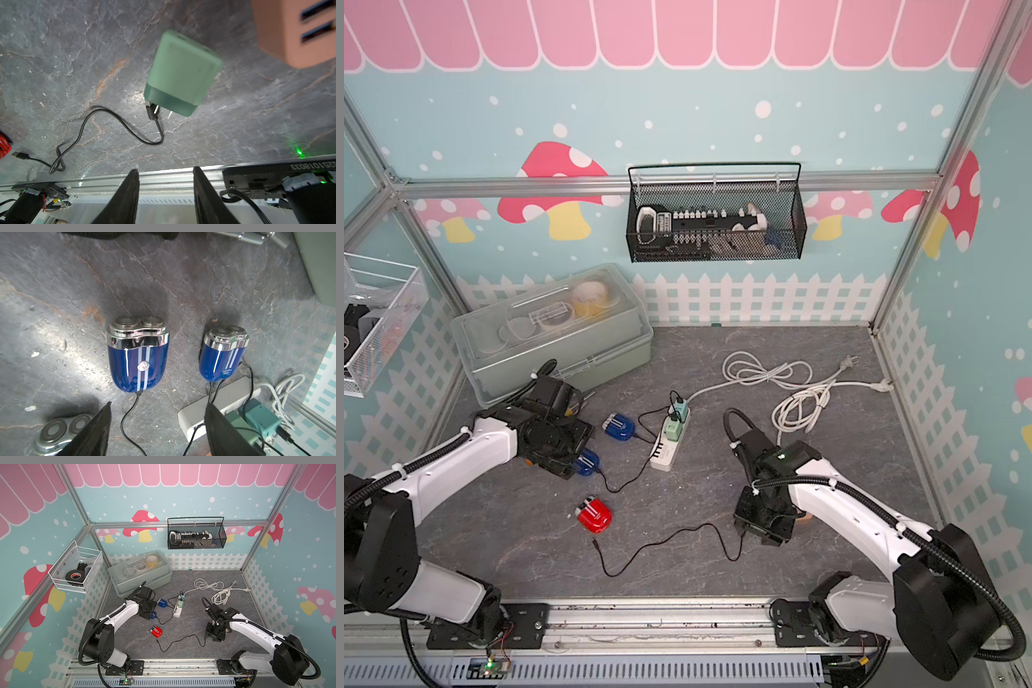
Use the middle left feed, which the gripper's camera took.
Which way should I jog the tool to line it up with the blue shaver located at (138, 357), left or right? Tell me briefly.
Should be left.

Distance from the jaw tips to the blue shaver located at (138, 357) along the approach axis, in inches? A rough figure will do. Tell me briefly.
1 inch in the pointing direction.

